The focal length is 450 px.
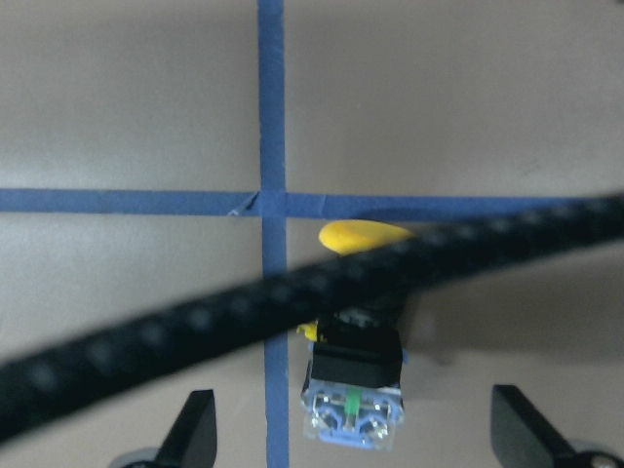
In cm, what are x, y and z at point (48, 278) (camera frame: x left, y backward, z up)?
(11.8, -20.0, -1.9)

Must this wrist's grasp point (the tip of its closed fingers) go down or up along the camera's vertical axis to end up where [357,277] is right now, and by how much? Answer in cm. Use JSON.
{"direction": "up", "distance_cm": 4.1}

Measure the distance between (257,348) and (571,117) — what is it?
0.15 meters

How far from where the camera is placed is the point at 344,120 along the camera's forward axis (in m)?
0.18

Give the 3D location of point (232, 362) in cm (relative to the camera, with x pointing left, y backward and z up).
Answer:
(3.6, -19.8, -5.5)

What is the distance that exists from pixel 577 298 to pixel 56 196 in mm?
220

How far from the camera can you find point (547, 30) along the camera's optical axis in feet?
0.54

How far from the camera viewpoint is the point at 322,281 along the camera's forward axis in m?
0.18

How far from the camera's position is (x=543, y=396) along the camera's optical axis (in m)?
0.19

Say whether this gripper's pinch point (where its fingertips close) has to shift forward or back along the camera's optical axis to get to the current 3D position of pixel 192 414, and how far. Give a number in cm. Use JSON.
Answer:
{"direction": "back", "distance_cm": 3.2}

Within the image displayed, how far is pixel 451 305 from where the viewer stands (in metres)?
0.18

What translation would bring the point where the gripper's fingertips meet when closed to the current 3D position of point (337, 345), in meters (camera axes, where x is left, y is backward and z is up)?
(0.004, -0.004, 0.018)

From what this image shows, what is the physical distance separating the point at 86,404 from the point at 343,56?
16.3 cm

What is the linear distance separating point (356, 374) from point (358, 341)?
0.038 ft

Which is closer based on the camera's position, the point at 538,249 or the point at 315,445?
the point at 538,249

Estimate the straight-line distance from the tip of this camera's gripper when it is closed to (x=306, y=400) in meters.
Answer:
0.02

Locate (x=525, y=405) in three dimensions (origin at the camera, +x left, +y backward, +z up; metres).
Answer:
(-0.060, -0.128, -0.048)

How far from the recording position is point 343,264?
0.18 metres

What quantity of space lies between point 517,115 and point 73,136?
0.585 ft

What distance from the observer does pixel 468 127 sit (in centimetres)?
17.3

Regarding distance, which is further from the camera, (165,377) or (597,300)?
(165,377)

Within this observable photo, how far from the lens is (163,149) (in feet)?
0.61

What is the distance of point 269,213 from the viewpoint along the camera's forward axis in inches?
7.31

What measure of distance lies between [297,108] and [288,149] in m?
0.02
